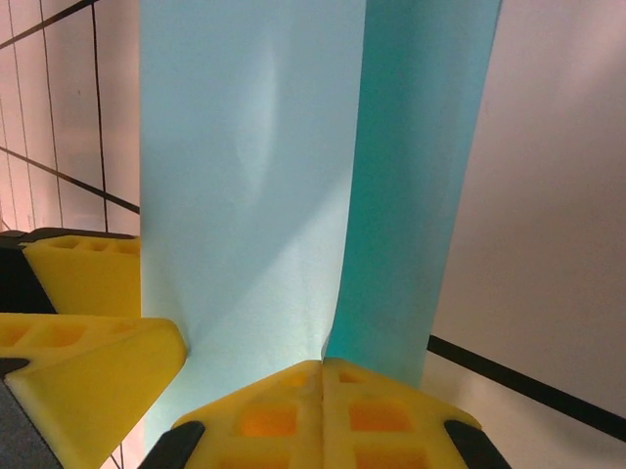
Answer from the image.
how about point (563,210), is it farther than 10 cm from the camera No
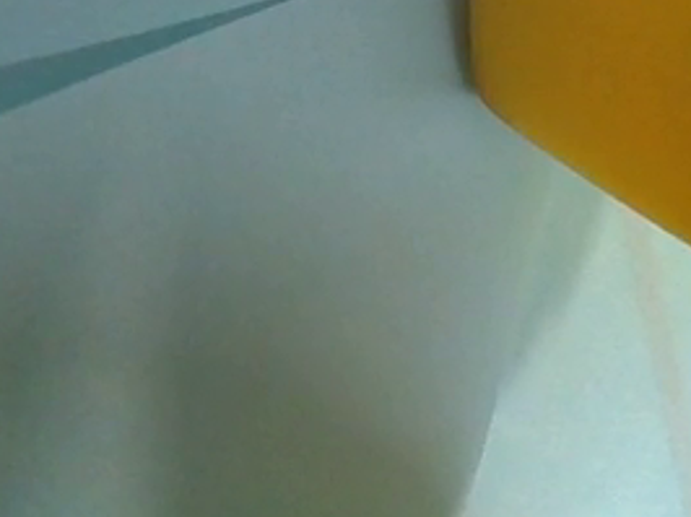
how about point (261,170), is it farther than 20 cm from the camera No
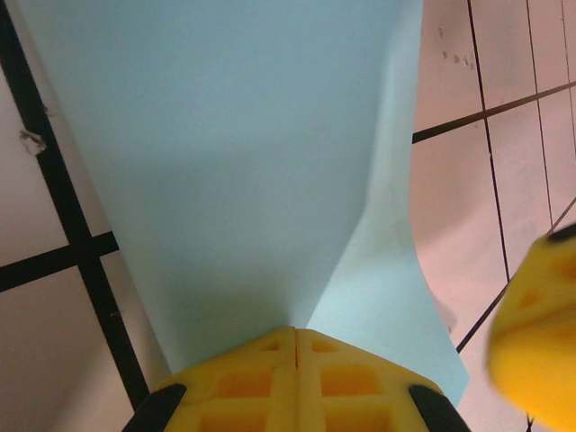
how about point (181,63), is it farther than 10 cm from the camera No
